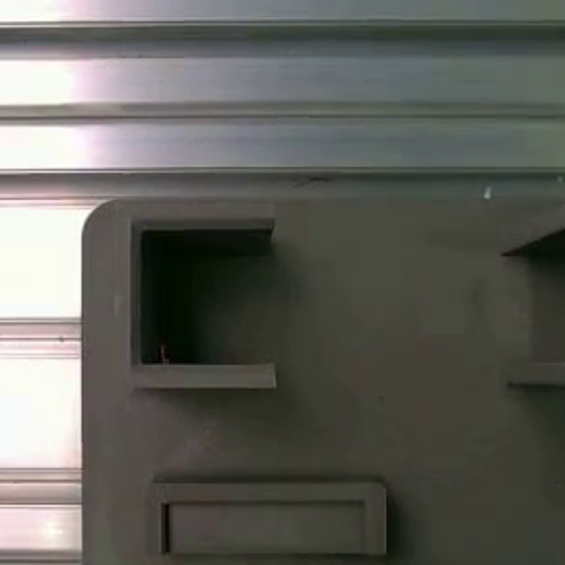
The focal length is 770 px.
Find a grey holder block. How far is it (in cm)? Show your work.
Location: (235, 519)
Edge pixels: (152, 519), (385, 519)
Apparent span = 385 - 152 = 233 px
True span ≈ 5.6 cm
Distance from the camera = focal length * true span / apparent span = 770 * 5.6 / 233 = 18.5 cm
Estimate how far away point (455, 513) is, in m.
0.196
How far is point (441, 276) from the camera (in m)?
0.197
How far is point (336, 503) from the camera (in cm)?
18.7
